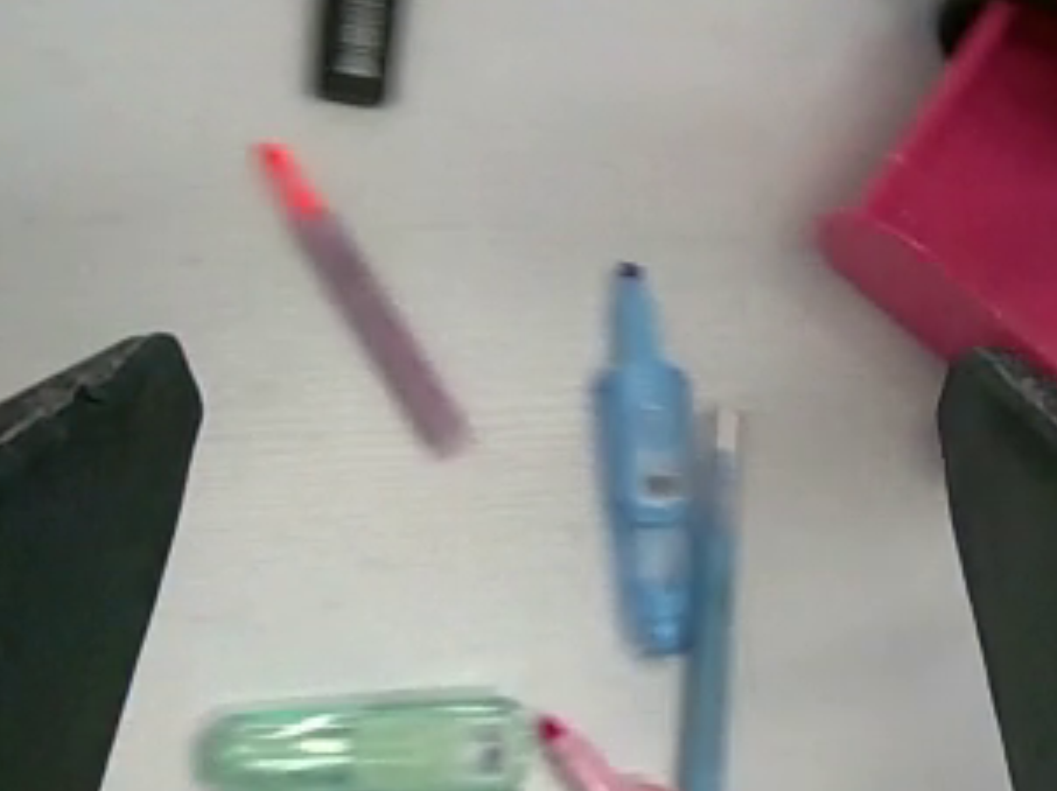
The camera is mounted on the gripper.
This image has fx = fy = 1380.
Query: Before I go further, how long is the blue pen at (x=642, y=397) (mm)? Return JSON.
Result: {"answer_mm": 114}
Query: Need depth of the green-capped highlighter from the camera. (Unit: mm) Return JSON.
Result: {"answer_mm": 373}
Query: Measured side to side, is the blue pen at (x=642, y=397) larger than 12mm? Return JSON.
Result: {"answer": true}
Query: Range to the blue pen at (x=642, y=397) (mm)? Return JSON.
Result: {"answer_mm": 414}
